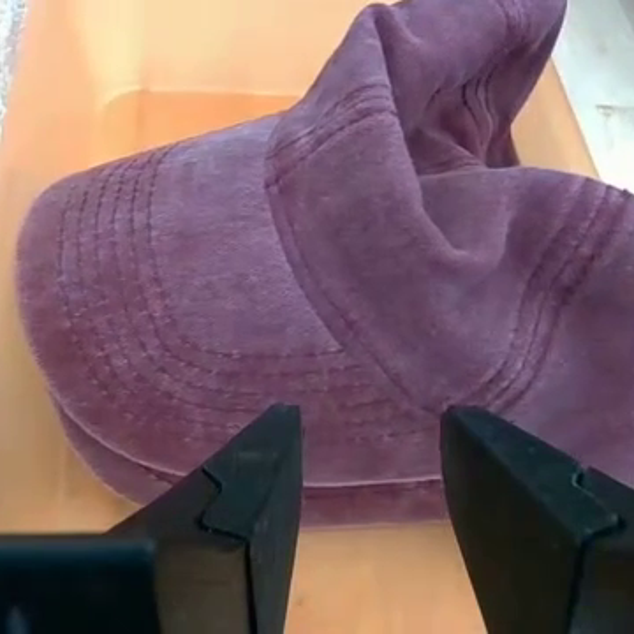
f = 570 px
> Give the along-axis distance from the fingertip plane to the maroon hat at (384, 284).
~3.8 cm
> Sideways, where's the maroon hat at (384, 284) compared to the fingertips?
Right by 0.6 cm
> Where does the maroon hat at (384, 284) lie vertically with respect to the gripper's line of approach, according to the wrist camera?
Up by 1.5 cm
